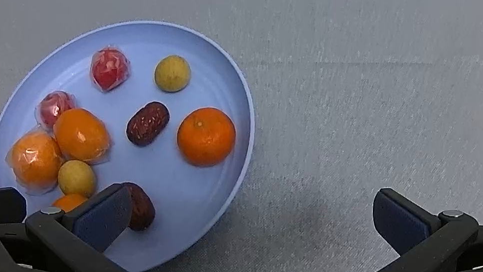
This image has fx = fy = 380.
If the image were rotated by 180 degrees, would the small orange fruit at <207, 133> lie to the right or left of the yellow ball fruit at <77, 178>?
Left.
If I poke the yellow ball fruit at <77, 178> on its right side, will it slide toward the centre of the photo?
No.
